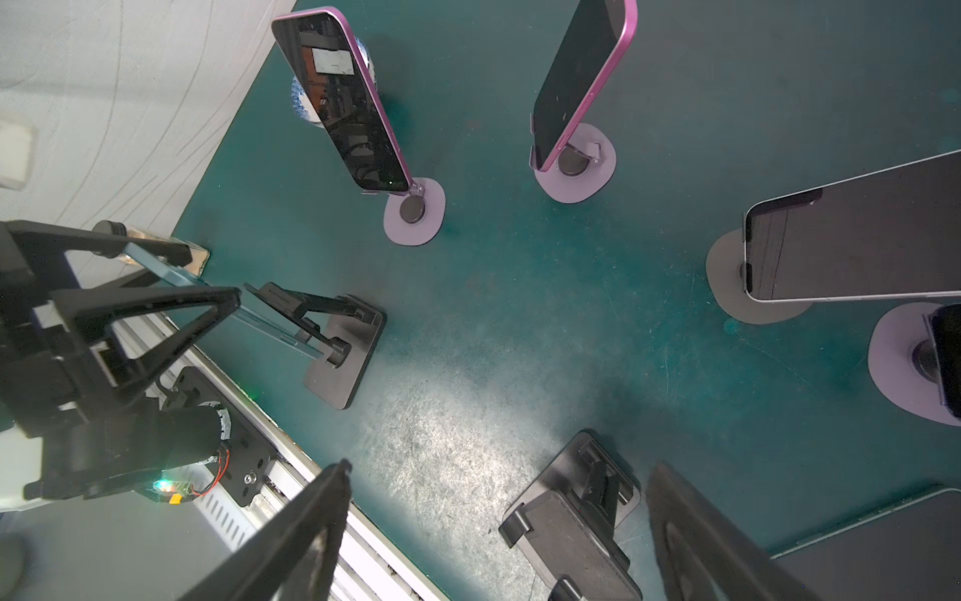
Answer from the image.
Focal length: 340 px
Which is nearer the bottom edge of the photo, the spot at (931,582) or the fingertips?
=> The spot at (931,582).
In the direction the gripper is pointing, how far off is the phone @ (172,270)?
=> Around 0.122 meters.
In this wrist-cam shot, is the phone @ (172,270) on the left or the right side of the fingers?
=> Left.
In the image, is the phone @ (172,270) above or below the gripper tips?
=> Above.
